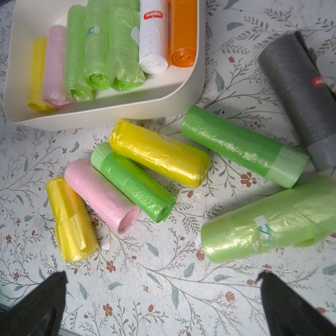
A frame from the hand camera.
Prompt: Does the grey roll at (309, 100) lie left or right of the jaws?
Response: right

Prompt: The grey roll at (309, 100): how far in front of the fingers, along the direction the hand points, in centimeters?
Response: 15.8 centimeters

